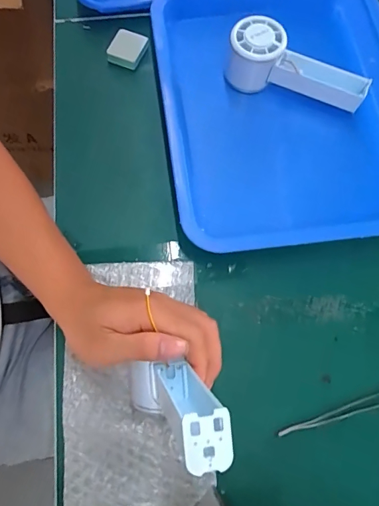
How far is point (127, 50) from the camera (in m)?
0.471
